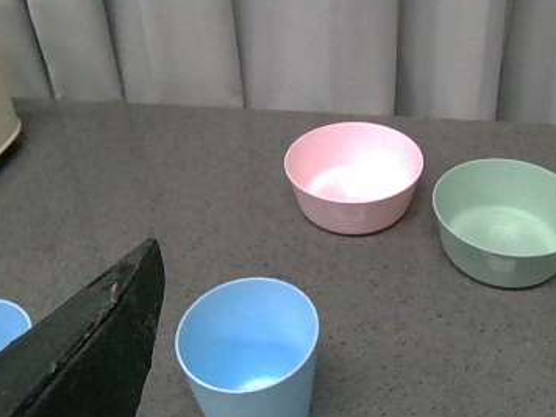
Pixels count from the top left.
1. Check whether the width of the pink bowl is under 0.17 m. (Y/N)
Y
